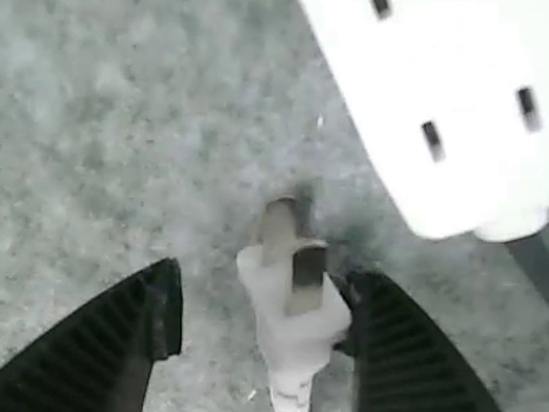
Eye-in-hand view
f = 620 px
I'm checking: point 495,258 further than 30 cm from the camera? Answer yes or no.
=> no
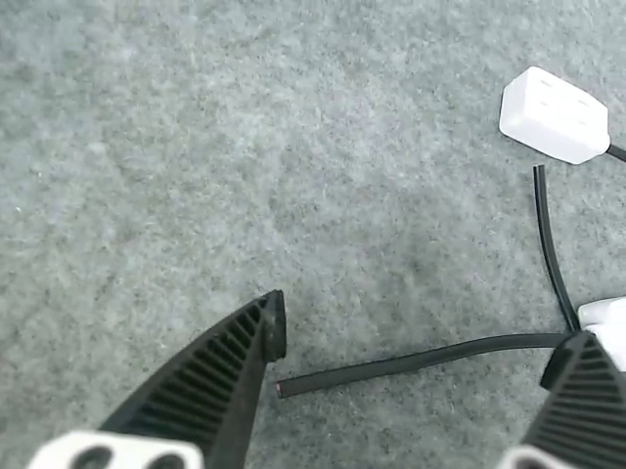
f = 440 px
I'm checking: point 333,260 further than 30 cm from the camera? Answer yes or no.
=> no
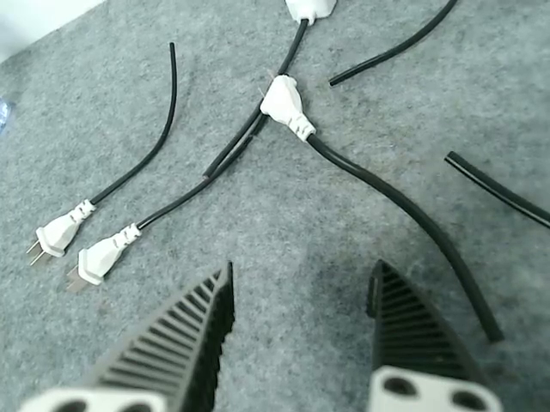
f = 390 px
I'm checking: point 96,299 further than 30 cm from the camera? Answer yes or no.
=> no
